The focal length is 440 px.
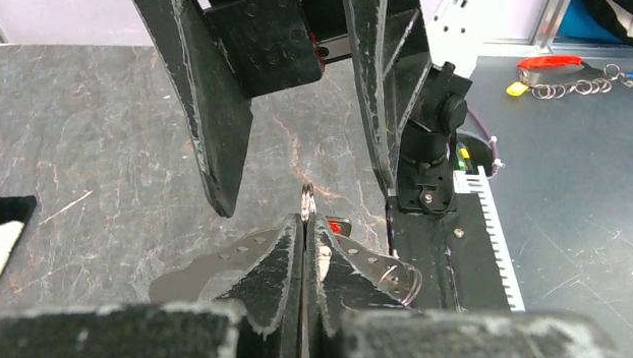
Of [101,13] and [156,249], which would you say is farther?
[101,13]

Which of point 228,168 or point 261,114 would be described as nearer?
point 228,168

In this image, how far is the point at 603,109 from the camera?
2.166ft

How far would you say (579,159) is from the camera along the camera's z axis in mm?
588

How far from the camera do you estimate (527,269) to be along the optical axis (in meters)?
0.476

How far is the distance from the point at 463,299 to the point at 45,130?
1.969ft

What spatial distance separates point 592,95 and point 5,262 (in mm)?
827

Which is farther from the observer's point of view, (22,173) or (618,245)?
(22,173)

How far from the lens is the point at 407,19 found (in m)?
0.176

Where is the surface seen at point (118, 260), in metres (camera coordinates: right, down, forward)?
(-0.217, 0.090, 0.481)

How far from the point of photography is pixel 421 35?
7.36 inches

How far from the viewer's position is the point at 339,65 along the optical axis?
73.8 centimetres

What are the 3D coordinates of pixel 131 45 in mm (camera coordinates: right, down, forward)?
(-351, -255, 823)

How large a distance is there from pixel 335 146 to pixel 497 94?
0.930 ft

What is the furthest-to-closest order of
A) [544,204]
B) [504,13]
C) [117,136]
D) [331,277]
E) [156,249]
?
[504,13] > [117,136] > [544,204] > [156,249] > [331,277]

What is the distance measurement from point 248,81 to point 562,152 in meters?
0.536

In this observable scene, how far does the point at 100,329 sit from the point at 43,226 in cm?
56.9

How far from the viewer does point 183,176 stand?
56.6cm

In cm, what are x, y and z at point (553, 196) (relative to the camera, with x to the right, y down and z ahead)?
(29.2, 2.2, 54.4)

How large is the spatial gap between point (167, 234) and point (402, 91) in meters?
0.399

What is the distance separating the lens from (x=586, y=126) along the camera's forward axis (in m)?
0.634

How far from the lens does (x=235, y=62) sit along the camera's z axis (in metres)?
0.200

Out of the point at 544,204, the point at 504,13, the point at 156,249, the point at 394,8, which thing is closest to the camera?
the point at 394,8
